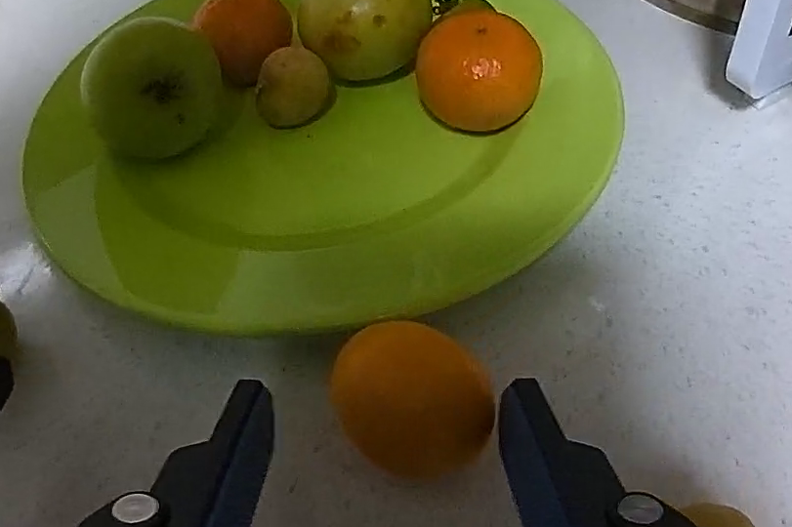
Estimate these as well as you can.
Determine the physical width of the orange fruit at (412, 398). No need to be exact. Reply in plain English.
It measures about 3 cm.
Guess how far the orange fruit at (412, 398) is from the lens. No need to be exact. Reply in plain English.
It's roughly 12 cm from the lens.
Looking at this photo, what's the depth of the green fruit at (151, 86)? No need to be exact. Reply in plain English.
18 cm or so.
